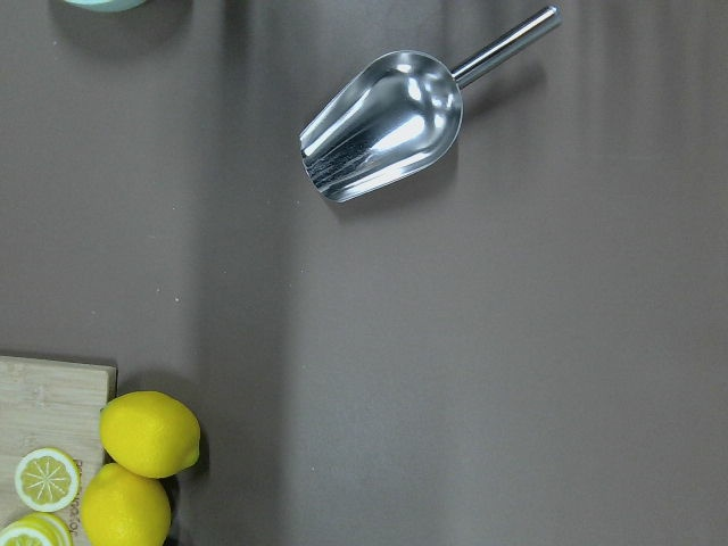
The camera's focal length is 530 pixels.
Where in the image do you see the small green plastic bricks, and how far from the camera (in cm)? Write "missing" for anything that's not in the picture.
missing

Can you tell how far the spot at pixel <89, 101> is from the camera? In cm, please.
approximately 48.4 cm

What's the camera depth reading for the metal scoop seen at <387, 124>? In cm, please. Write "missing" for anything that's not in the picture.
approximately 45.1 cm

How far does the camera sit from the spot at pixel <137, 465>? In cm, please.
approximately 43.2 cm

